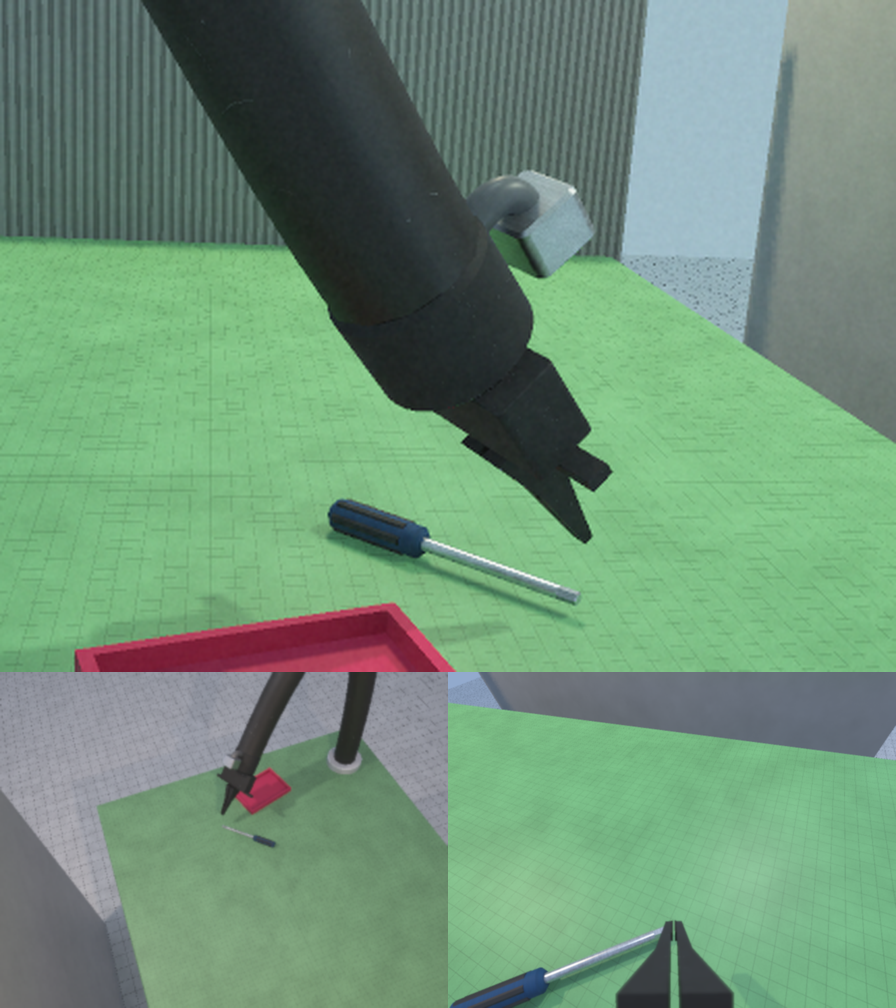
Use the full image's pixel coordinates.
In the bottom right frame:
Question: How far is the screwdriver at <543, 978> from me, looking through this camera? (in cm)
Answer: 14.0 cm

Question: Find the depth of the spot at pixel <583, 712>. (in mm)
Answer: 626 mm

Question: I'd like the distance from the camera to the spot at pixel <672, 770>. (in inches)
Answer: 11.4 in

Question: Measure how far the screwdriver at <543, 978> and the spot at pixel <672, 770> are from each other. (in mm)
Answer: 244 mm

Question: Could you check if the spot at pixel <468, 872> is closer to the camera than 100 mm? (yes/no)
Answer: no

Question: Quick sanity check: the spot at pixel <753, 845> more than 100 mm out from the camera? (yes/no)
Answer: yes

